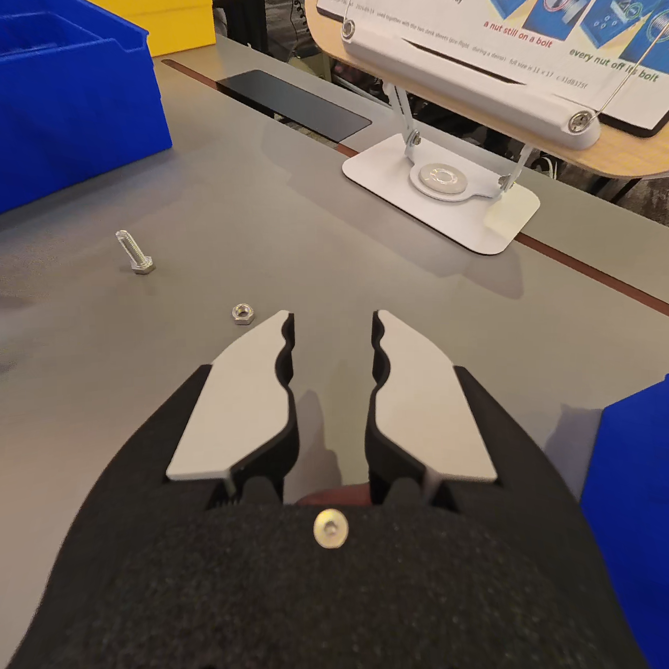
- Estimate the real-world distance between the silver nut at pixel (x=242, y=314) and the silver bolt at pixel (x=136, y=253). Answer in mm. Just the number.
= 104
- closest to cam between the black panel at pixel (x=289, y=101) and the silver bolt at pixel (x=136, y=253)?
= silver bolt
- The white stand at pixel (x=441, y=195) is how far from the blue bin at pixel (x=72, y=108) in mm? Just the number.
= 381
